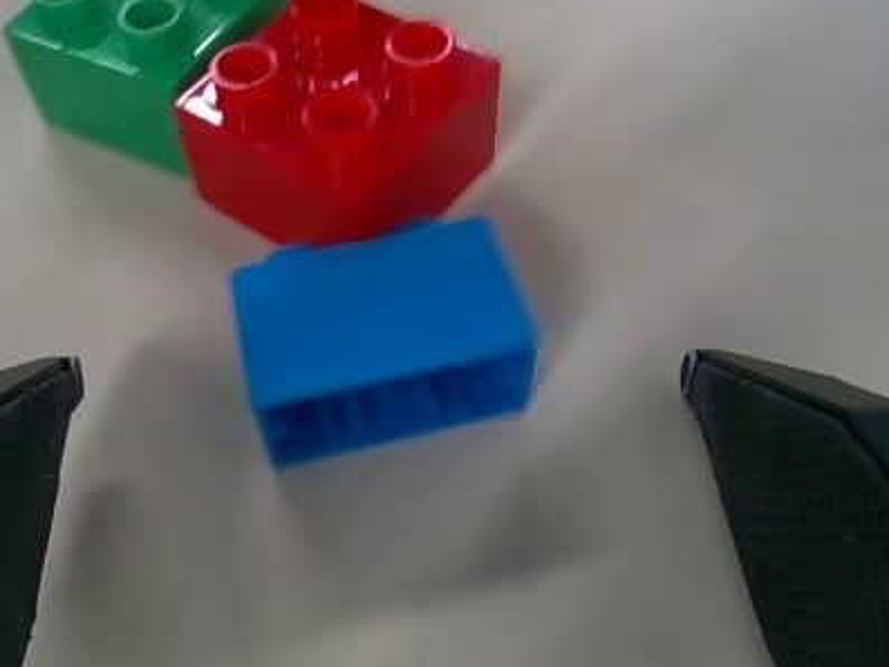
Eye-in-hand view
The green block at (139, 27) stays put; if you carried the blue block at (381, 339) there, would you move it right or left across the image?

left

Is the blue block at (381, 339) wider than what fits between fingers that open to 6 cm? Return a boolean.

false

Image question: is the green block at (139, 27) up or down from the blue block at (381, 339)?

up

